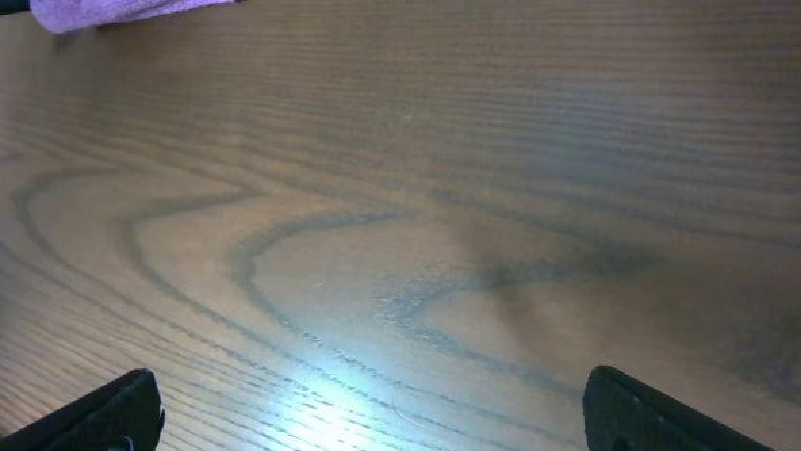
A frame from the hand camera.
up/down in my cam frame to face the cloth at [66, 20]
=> Up
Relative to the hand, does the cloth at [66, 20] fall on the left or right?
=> Left
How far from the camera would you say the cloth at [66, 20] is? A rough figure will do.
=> 29 cm
